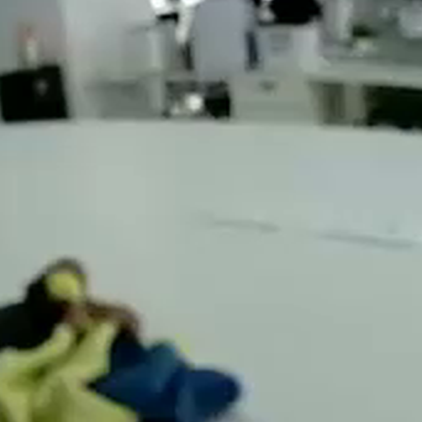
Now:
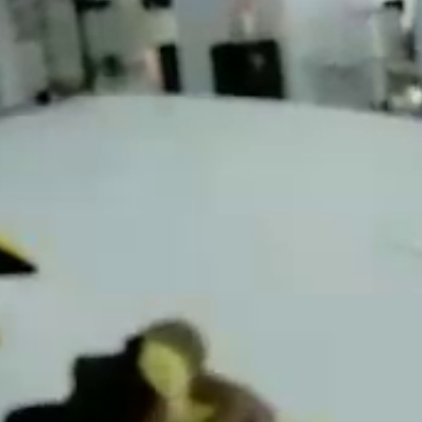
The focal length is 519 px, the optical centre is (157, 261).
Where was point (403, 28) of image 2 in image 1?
[179, 39]
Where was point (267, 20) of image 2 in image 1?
[50, 46]
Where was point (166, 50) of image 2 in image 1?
out of view
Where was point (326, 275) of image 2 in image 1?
[146, 244]
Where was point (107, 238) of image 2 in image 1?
out of view
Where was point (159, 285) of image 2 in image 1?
[12, 273]
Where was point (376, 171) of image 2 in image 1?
[170, 165]
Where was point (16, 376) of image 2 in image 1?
out of view
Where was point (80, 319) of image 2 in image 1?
out of view
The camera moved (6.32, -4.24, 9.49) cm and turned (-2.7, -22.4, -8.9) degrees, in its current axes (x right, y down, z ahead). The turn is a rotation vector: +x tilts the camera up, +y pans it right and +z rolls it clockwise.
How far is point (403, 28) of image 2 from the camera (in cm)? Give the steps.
Same point in image 1: (179, 39)
Lens distortion: too large to triangulate
Estimated depth ~ 226.7 cm
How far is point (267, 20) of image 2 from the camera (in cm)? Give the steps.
Same point in image 1: (50, 46)
Lens distortion: too large to triangulate
Estimated depth ~ 263.8 cm
